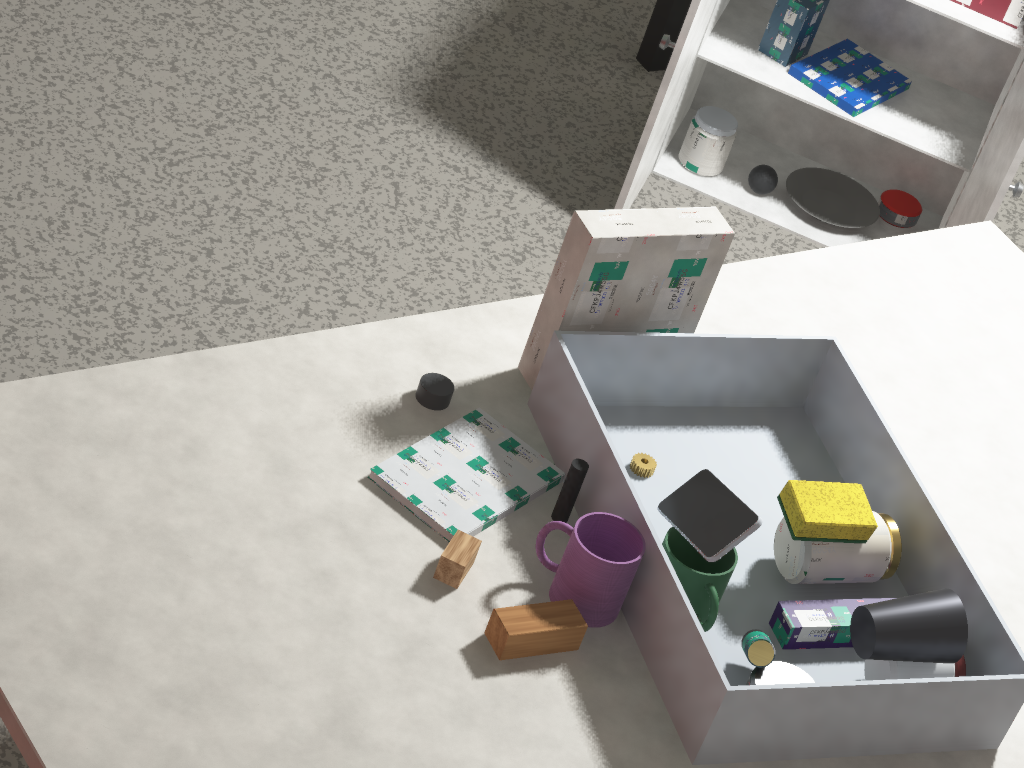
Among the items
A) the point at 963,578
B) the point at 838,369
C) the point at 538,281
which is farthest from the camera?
the point at 538,281

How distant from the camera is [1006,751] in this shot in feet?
10.107

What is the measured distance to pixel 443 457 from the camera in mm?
3184

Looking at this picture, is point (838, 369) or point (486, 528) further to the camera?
point (838, 369)

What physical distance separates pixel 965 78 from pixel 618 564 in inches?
90.50

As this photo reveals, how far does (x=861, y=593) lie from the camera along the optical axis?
10.577 ft

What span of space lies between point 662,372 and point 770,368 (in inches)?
6.03

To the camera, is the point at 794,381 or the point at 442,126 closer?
the point at 794,381

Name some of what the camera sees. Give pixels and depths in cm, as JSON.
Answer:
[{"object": "battery", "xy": [758, 648], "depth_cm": 300.2}, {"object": "sponge", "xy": [827, 512], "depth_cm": 313.1}]

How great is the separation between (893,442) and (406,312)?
4.482 ft

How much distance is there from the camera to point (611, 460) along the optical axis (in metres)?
3.111

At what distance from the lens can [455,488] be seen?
3146 millimetres

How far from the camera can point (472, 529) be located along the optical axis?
309.7cm

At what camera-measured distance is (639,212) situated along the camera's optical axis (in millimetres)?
3270

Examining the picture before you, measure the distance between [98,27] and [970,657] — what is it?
2391 mm

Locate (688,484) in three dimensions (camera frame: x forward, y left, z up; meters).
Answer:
(3.114, -0.207, -0.118)

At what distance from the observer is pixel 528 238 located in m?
4.738

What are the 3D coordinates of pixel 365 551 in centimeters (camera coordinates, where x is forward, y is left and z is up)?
(303.7, 16.8, -19.2)
